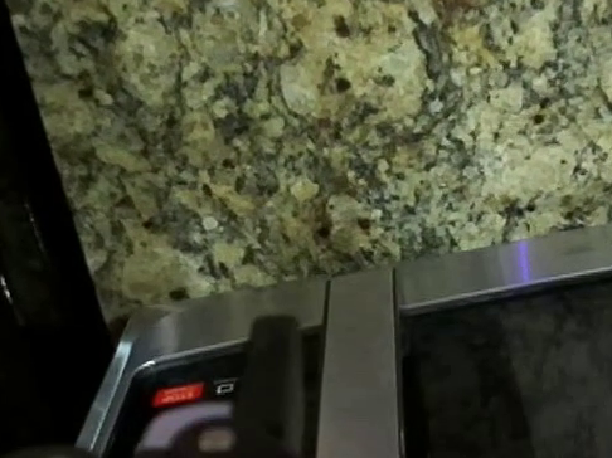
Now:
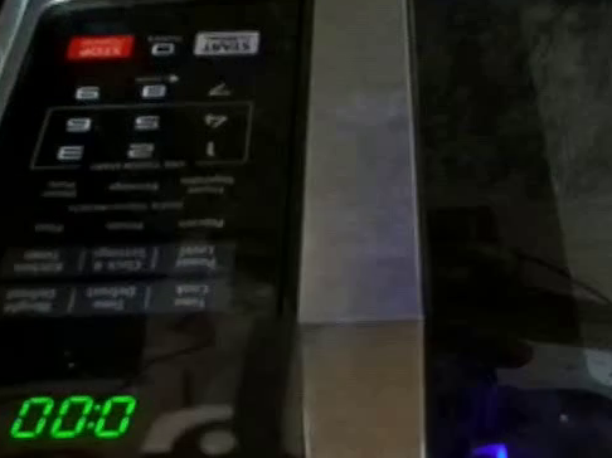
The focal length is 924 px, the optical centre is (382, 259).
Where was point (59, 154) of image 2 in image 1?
out of view
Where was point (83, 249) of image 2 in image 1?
out of view
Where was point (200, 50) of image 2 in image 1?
hidden
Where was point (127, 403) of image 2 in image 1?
out of view
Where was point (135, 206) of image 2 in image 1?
out of view
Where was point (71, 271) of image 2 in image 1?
out of view
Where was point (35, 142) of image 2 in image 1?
out of view
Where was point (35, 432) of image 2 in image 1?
out of view
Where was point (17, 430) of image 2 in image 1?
out of view
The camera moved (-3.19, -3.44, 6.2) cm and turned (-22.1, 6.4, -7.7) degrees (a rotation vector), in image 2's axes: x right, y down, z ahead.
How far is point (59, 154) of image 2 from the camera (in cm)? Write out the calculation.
Same point in image 1: out of view, so can't triangulate
Estimated depth ≈ 26.3 cm
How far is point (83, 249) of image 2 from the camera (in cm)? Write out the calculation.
Same point in image 1: out of view, so can't triangulate
Estimated depth ≈ 24.0 cm
